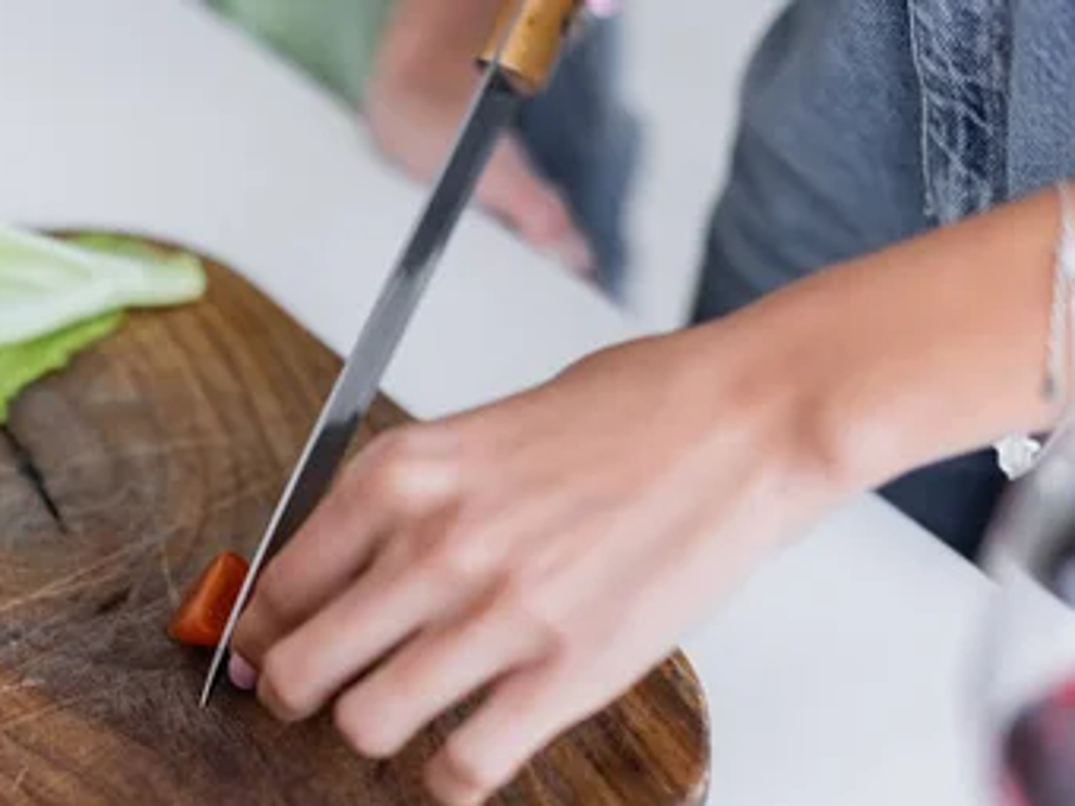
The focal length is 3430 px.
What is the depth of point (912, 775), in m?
0.756
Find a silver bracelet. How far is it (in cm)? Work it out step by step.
Pixel: (1057, 346)
Endpoints: (1032, 469), (1067, 181)
Apparent size = √((1067 - 1032)² + (469 - 181)²) = 290 px
Real size ≈ 5.7 cm
Distance from the camera = focal length × real size / apparent size = 3430 × 5.7 / 290 = 67.4 cm
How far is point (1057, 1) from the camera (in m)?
0.771
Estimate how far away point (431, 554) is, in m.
0.708
